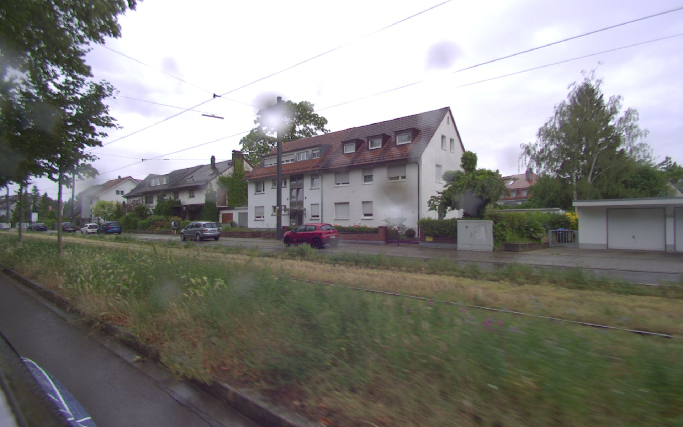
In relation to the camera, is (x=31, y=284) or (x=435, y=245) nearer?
(x=31, y=284)

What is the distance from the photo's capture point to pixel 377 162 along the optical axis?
93.4 ft

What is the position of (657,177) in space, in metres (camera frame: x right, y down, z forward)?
(44.97, -4.68, 49.60)

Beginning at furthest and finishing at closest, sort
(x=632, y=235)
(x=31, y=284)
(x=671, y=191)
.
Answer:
(x=671, y=191) > (x=632, y=235) > (x=31, y=284)

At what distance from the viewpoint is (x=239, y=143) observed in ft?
209

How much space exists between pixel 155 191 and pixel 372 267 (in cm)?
5145

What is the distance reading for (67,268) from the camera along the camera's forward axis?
820 centimetres

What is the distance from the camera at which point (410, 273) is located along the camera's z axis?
10961 millimetres

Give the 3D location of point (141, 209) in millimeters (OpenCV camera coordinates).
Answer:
(-27675, -343, 50517)

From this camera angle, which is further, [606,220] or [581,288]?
[606,220]

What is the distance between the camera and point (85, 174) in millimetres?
10562

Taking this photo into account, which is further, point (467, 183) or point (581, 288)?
point (467, 183)

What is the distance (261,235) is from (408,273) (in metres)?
24.0

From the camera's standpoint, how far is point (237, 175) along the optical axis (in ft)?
161

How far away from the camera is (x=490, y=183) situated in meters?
18.4

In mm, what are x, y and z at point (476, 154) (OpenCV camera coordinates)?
(8308, -3354, 21050)

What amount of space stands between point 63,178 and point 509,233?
18.4 m

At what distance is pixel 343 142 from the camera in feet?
115

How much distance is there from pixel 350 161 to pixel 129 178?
65413 millimetres

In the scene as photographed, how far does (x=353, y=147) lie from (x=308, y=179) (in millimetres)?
5277

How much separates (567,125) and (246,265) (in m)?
31.2

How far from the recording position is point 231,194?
1927 inches

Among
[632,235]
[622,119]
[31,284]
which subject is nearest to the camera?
[31,284]
